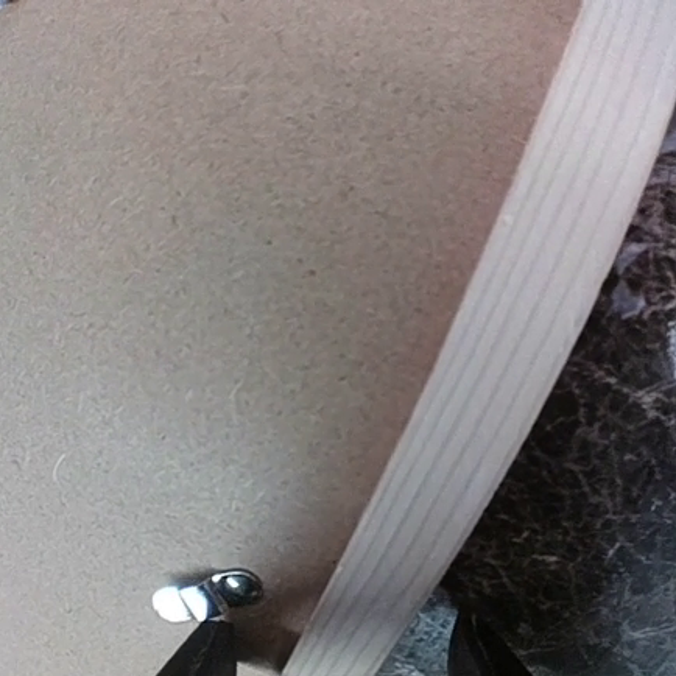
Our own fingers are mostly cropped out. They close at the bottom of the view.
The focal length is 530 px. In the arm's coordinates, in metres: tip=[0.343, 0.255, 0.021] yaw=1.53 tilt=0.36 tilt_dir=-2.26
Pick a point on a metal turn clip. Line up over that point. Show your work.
Metal turn clip: at (209, 597)
Where the gripper would land: (343, 645)
Error right in the image ≈ -0.028 m
Error up in the image ≈ 0.005 m
Image right, in the arm's axes = (cos(yaw), sin(yaw)) = (cos(1.53), sin(1.53)) = (0.041, 0.999)
Image up, in the arm's axes = (-sin(yaw), cos(yaw)) = (-0.999, 0.041)
Move = error right * image right + error up * image up = -0.028 * (0.041, 0.999) + 0.005 * (-0.999, 0.041) = (-0.006, -0.028) m
Target = tip + move = (0.343, 0.255) + (-0.006, -0.028) = (0.337, 0.227) m
Distance to move = sqrt((-0.006)^2 + (-0.028)^2) = 0.029 m
Lined up already (within 0.02 m)? 0.029 >= 0.02, so no
